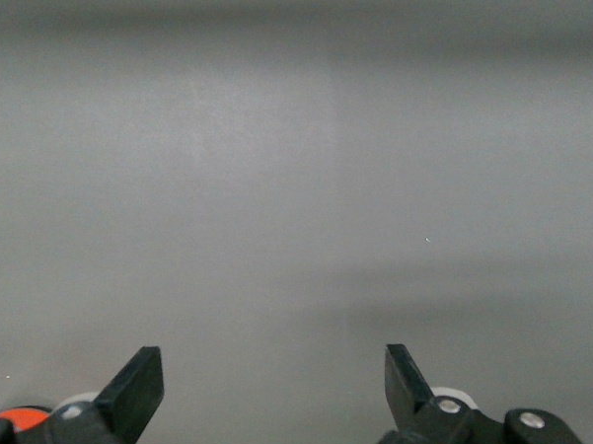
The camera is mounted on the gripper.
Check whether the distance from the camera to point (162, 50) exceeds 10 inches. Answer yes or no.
Yes
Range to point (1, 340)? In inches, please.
24.5 inches
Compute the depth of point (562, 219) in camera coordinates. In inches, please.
23.4 inches
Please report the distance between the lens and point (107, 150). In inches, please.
23.1 inches
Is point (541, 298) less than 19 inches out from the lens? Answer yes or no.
No
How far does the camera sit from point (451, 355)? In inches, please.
24.4 inches
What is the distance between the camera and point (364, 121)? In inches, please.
22.8 inches
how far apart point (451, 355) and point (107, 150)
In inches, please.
25.1 inches
